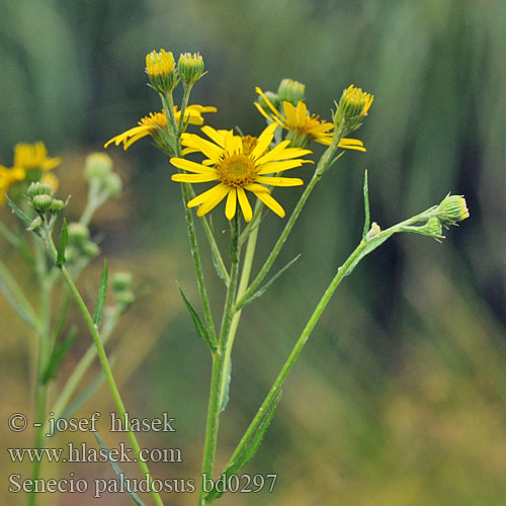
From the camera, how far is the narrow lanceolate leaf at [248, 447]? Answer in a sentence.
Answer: From the lens, the narrow lanceolate leaf at [248, 447] is about 23.7 cm away.
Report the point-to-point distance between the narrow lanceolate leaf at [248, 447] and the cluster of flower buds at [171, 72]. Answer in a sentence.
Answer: The cluster of flower buds at [171, 72] lies at a distance from the narrow lanceolate leaf at [248, 447] of about 9.4 cm.
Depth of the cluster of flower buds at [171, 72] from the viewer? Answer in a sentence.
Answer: Measured from the camera, the cluster of flower buds at [171, 72] is 24.2 cm away.
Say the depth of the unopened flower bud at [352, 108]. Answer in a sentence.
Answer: The unopened flower bud at [352, 108] sits 24.7 cm from the camera.
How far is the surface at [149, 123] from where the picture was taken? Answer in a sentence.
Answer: The surface at [149, 123] sits 25.6 cm from the camera.
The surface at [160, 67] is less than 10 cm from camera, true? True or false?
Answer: false
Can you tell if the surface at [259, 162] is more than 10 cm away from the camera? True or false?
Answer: true
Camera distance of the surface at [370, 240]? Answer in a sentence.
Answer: The distance between the lens and the surface at [370, 240] is 24.1 cm.
